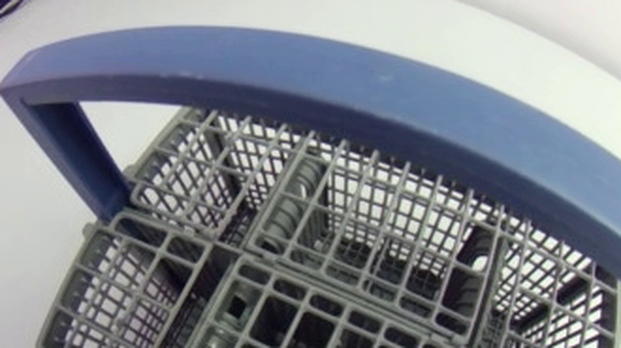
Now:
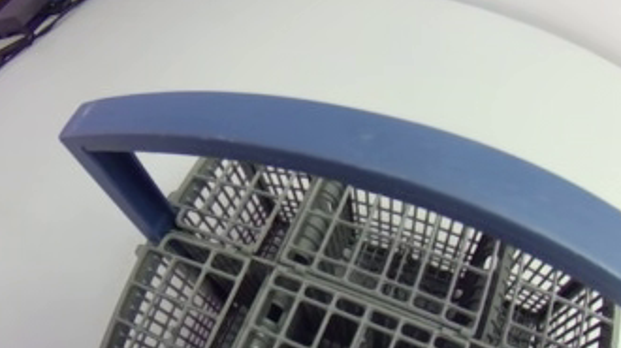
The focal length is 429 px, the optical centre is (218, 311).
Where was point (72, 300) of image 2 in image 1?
[19, 294]
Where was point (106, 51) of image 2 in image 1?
[70, 33]
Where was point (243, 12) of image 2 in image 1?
out of view
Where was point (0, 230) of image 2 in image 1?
out of view
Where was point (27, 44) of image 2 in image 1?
out of view
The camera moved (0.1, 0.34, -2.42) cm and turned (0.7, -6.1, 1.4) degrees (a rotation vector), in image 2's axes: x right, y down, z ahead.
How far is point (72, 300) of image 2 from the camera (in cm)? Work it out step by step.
Same point in image 1: (19, 294)
Lens distortion: too large to triangulate
Estimated depth ~ 37.6 cm
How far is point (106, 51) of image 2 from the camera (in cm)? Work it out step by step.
Same point in image 1: (70, 33)
Lens distortion: too large to triangulate
Estimated depth ~ 50.8 cm
